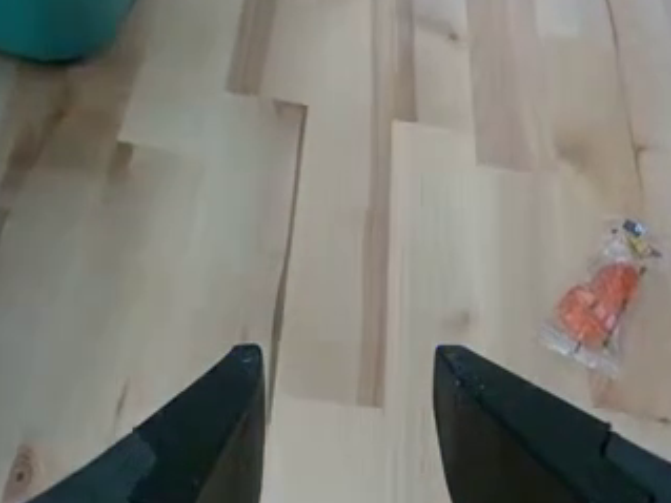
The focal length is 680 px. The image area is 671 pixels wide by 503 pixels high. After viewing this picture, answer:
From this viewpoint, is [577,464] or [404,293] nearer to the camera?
[577,464]

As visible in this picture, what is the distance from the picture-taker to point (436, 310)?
295 mm

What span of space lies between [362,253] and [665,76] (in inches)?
9.25

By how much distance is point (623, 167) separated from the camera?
1.192 ft

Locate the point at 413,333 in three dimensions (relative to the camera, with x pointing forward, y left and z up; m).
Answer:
(0.287, -0.032, -0.034)

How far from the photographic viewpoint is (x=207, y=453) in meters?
0.068

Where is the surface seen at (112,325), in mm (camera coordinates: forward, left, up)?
(263, 88, -29)

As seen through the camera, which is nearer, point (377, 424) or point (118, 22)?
point (377, 424)

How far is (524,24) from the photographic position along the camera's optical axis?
414 mm

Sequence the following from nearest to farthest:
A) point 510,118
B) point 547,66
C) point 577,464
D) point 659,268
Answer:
point 577,464, point 659,268, point 510,118, point 547,66

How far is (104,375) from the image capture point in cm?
25.2

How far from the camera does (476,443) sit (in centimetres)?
8.8

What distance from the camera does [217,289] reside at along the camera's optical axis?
0.920 feet

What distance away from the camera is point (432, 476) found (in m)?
0.256

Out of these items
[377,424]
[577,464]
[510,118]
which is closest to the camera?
[577,464]

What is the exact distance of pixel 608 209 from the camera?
1.134ft

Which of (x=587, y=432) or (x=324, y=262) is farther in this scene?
(x=324, y=262)

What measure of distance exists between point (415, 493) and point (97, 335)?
0.440 feet

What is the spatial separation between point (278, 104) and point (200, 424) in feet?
0.931

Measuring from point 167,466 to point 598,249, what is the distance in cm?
30.1

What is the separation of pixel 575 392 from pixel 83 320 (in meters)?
0.201

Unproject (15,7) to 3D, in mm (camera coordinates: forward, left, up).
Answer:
(288, 140, 107)

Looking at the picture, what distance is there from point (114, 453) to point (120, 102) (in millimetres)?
285
